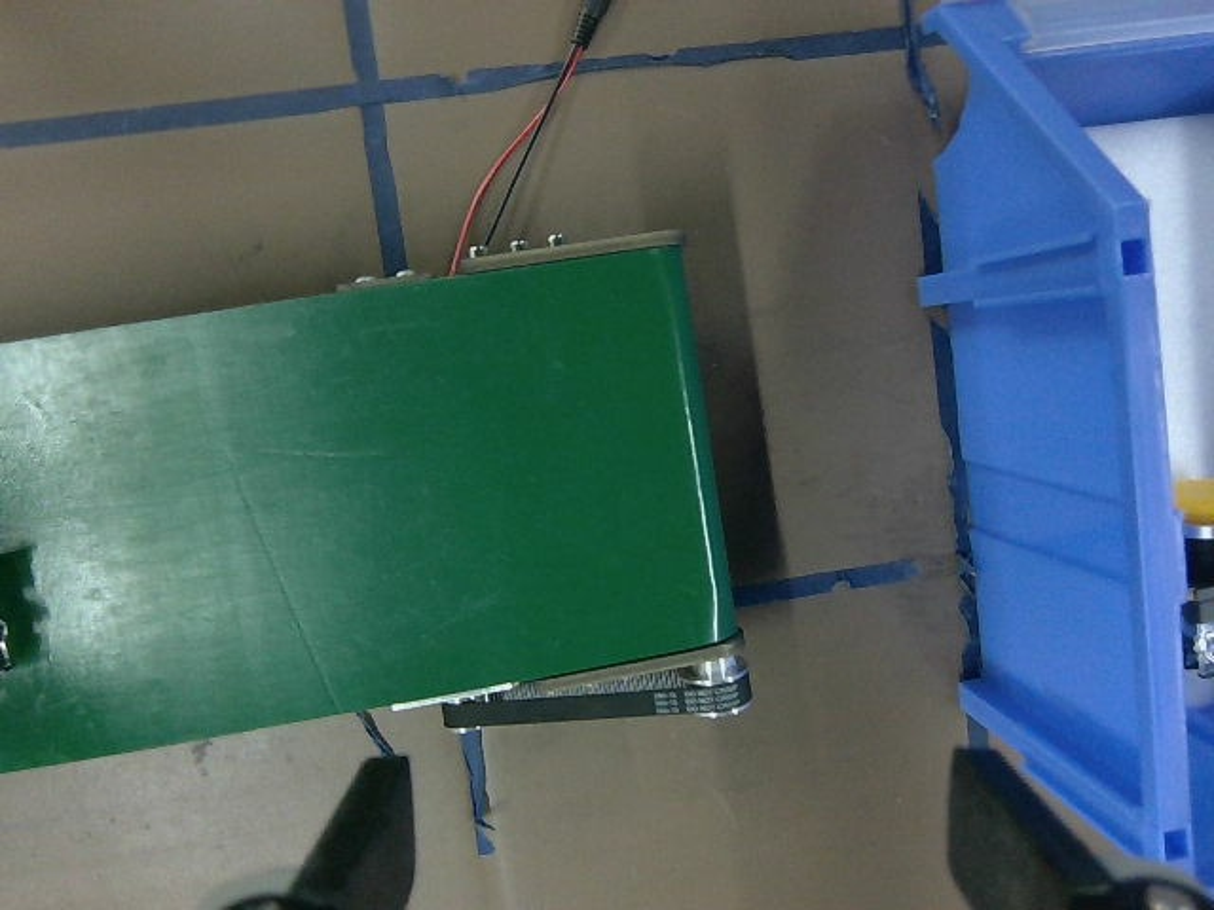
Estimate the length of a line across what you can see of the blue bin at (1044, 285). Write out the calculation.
Real size ≈ 28.8 cm
Edges: (1066, 42), (1066, 800)
Size in the image = 800 − 42 = 758 px
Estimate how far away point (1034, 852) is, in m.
0.116
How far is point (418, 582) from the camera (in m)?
0.317
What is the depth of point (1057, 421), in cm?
31.5
